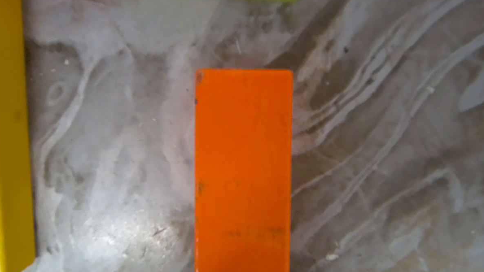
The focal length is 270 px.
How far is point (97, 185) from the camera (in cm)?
9.9
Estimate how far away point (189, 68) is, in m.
0.093
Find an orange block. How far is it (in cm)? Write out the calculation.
Location: (244, 99)
Endpoints: (195, 223), (289, 224)
Span in the image = sqrt((289 - 195)^2 + (224 - 223)^2) = 94 px
Real span ≈ 2.8 cm
Depth = focal length * real span / span in the image = 270 * 2.8 / 94 = 8.0 cm
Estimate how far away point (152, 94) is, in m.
0.095
